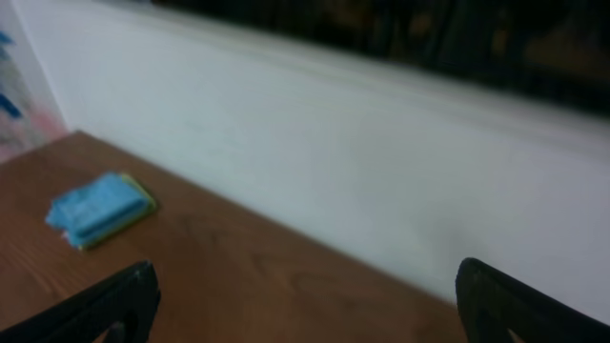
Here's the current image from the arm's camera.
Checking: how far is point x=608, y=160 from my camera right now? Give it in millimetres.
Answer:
The camera is separated from point x=608, y=160 by 377 millimetres.
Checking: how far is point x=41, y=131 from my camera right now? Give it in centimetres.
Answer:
Point x=41, y=131 lies at roughly 103.0 centimetres from the camera.
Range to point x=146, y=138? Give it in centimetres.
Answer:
Point x=146, y=138 is at a depth of 83.0 centimetres.
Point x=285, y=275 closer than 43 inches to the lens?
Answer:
Yes
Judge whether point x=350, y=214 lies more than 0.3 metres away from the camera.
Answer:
Yes
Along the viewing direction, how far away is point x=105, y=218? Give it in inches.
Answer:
Measured from the camera, point x=105, y=218 is 23.7 inches away.
